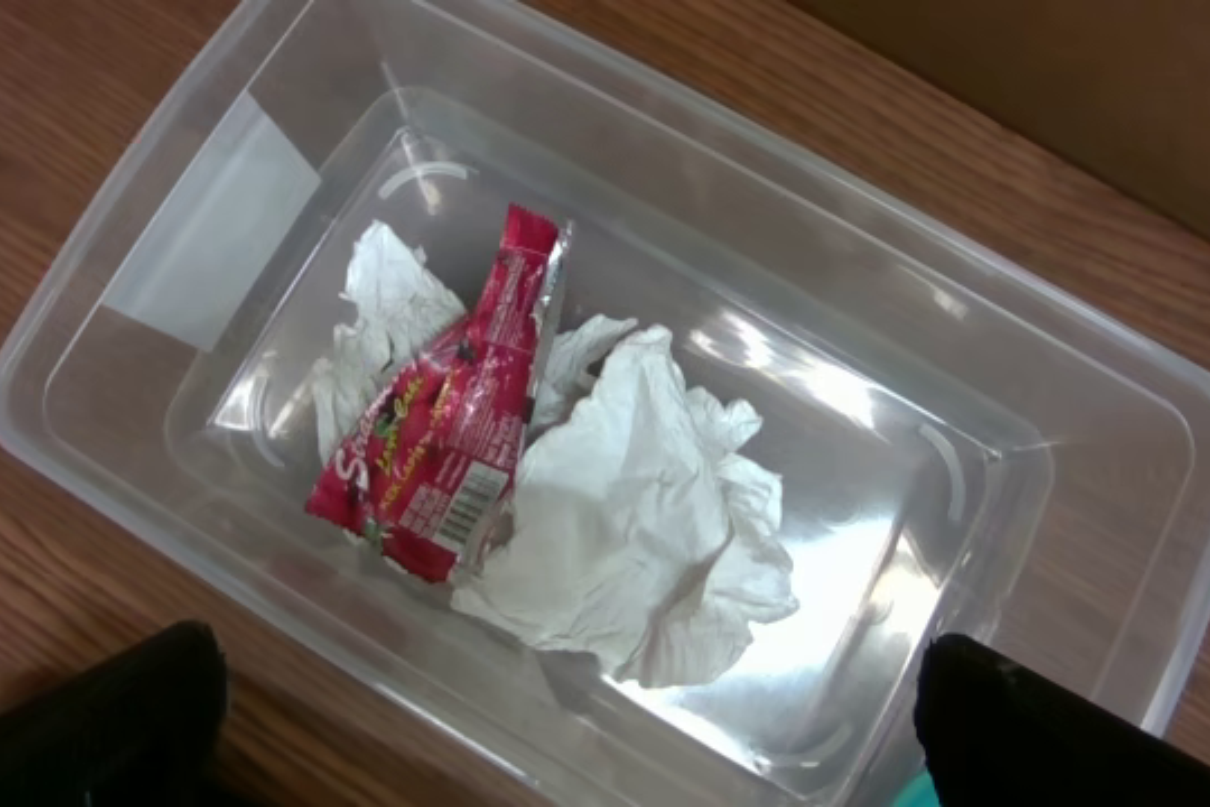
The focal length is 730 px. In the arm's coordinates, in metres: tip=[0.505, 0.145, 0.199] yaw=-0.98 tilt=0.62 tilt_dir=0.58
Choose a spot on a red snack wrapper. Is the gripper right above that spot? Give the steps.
Red snack wrapper: at (415, 485)
Going straight down, the gripper lands at: (563, 577)
Gap right in the picture ≈ -0.054 m
Gap up in the picture ≈ 0.033 m
Picture right, in the arm's axes = (cos(yaw), sin(yaw)) = (cos(-0.98), sin(-0.98)) = (0.557, -0.830)
Picture up, in the arm's axes = (-sin(yaw), cos(yaw)) = (0.830, 0.557)
Move = gap right × picture right + gap up × picture up = -0.054 × (0.557, -0.830) + 0.033 × (0.830, 0.557) = (-0.003, 0.063) m
Goal = tip + move = (0.505, 0.145) + (-0.003, 0.063) = (0.502, 0.208) m
Distance to move = √((-0.003)² + 0.063²) = 0.063 m
Lined up (within 0.02 m)? 0.063 ≥ 0.02, so no
